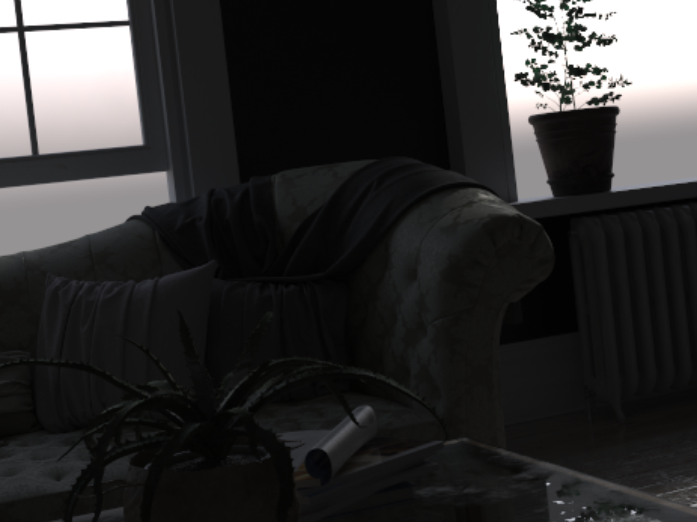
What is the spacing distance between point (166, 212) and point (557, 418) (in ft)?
6.59

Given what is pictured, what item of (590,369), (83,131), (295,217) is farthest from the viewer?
(590,369)

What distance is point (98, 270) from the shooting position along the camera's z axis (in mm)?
4229

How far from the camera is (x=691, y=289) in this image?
5.43 meters

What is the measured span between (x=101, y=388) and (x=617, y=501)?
2.17 meters

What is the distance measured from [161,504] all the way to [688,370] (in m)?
4.10

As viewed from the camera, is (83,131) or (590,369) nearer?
(83,131)

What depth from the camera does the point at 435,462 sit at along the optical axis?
7.84ft

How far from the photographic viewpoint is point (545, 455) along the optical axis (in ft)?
16.0

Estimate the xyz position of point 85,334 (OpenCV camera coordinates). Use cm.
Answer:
(-76, 21, 389)

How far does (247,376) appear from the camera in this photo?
175cm

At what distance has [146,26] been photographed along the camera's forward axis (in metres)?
4.88

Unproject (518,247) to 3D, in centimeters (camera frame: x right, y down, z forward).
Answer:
(46, -4, 363)

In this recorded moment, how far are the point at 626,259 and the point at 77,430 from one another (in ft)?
8.23

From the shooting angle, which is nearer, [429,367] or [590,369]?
[429,367]

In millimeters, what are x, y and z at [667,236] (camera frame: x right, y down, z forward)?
(1298, -98, 5384)

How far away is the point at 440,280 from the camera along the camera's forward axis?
3618mm

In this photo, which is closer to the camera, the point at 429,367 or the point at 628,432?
the point at 429,367

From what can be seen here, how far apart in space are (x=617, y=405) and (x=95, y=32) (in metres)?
2.47

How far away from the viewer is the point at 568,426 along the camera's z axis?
5326 millimetres

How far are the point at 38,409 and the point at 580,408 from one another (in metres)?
2.52

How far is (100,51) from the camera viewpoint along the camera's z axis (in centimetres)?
485

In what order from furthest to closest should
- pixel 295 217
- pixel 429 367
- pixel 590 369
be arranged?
1. pixel 590 369
2. pixel 295 217
3. pixel 429 367
